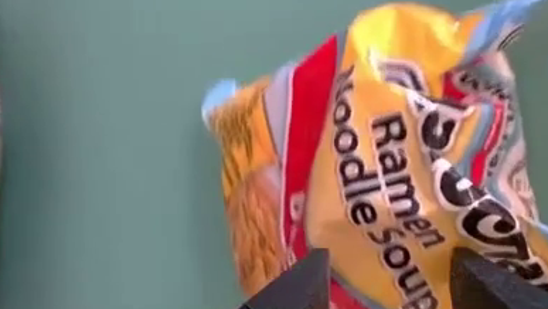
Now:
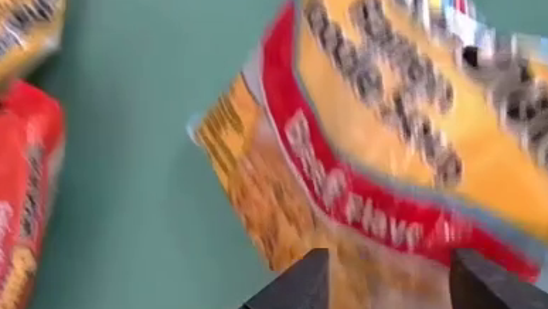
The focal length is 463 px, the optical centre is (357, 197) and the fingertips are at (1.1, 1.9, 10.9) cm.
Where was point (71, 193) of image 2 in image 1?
[17, 139]
